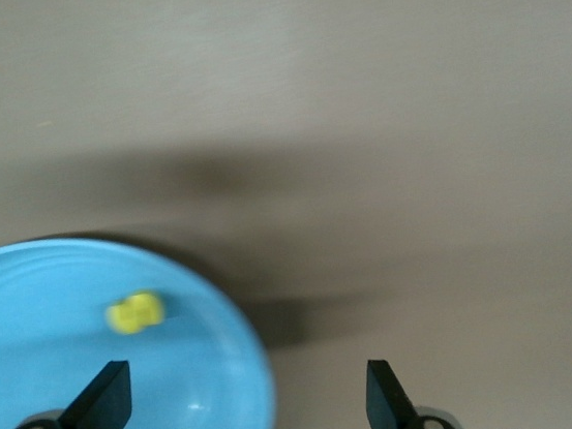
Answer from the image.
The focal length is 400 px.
Estimate how far from the lens point (560,40) is.
Roughly 22.2 centimeters.
Estimate how far from the lens point (9,422) is.
Roughly 21.6 centimeters.
Estimate how far from the lens point (497,165) is.
Roughly 23.4 centimeters.
Estimate how far from the lens point (89,335) is.
Roughly 21.2 centimeters.
